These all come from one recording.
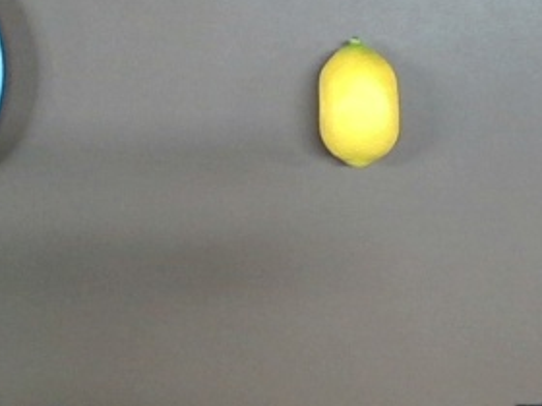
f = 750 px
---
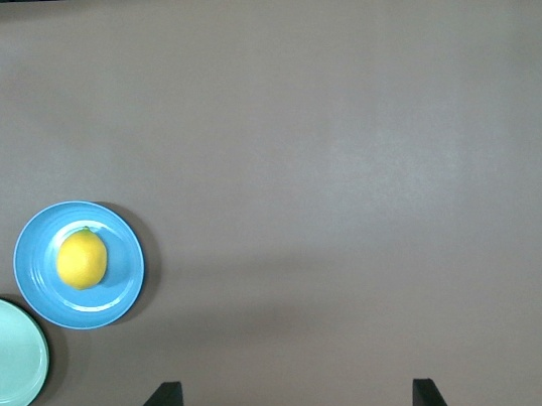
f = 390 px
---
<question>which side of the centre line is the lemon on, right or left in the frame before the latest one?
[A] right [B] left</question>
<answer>A</answer>
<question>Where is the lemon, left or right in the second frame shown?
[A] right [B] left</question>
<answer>B</answer>
